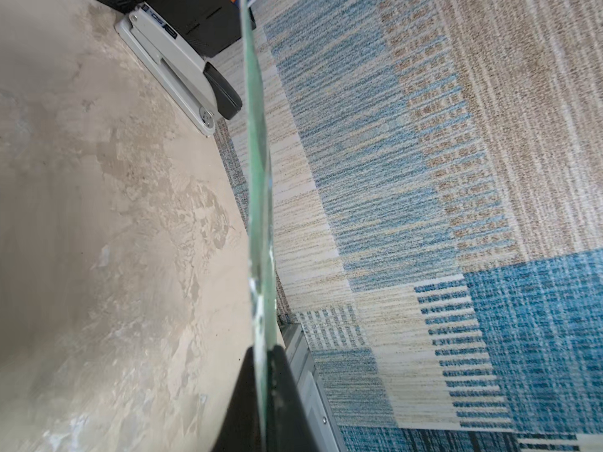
> Quick check: width of the stapler located at (207, 99), in centimeters?
5.2 centimetres
